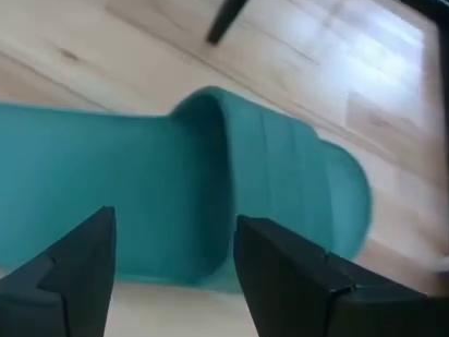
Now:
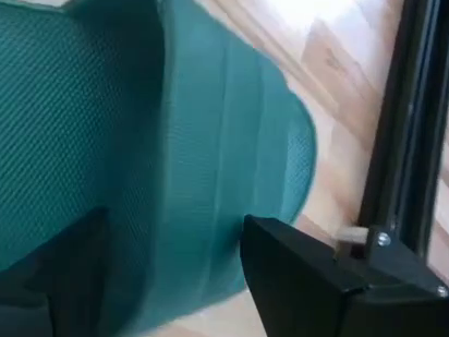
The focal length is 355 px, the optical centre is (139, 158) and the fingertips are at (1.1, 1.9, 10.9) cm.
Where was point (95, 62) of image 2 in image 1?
[188, 144]
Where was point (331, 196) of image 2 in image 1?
[417, 234]
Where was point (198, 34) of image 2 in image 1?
[243, 112]
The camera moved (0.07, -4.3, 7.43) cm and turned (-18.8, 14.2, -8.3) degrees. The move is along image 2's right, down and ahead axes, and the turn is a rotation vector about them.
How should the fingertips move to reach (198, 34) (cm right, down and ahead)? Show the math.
Match in image 1: (243, 112)
Lens distortion: small
With the camera's turn undone = (243, 112) rotated by (18.8, -14.2, 8.3) degrees = (172, -1)
Parallax in y = -1 − 34 = -35 px
Pixels from centre = -1 − 158 = -159 px
Depth = (focal length × move down − pixels from centre × move ahead) / parallax = (355 × (-4.3) − (-159) × 7.43) / (-35) = (-1526.5 − (-1181.37)) / (-35) = -345.13 / (-35) = 9.9 cm
Right of the camera = (x − centre x) × depth / focal length = (198 − 139) × 9.9 / 355 = 1.6 cm
Down from the camera = (y − centre y) × depth / focal length = (34 − 158) × 9.9 / 355 = -3.5 cm
From the fingertips = (right, down, depth) − fingertips = (1.6, -3.5, 9.9) − (1.1, 1.9, 10.9) = (0.5, -5.4, -1.0) cm
If I closed now, would that point be between the fingertips? no
